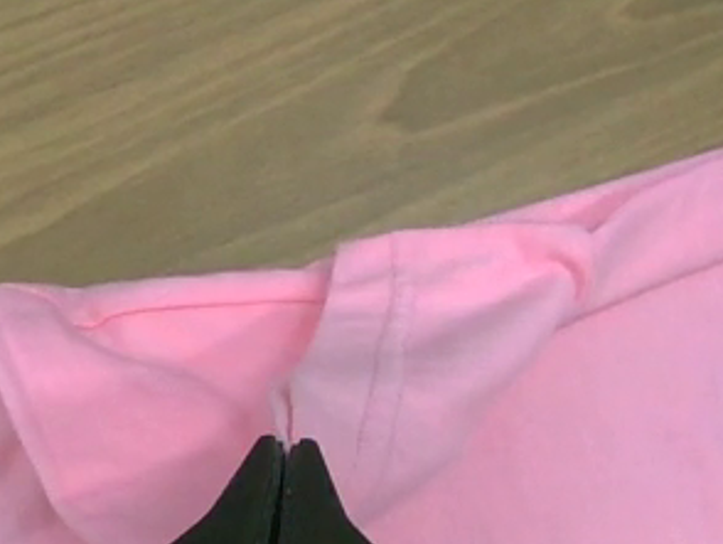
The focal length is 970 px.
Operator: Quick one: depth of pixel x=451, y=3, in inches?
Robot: It's about 14.0 inches away.
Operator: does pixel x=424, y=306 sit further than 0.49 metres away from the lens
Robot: no
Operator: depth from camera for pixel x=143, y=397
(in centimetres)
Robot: Roughly 28.0 centimetres from the viewpoint.
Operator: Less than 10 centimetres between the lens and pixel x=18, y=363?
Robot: no
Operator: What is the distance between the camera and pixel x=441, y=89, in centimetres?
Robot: 34.4 centimetres, roughly.
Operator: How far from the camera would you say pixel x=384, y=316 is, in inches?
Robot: The camera is 11.7 inches from pixel x=384, y=316.
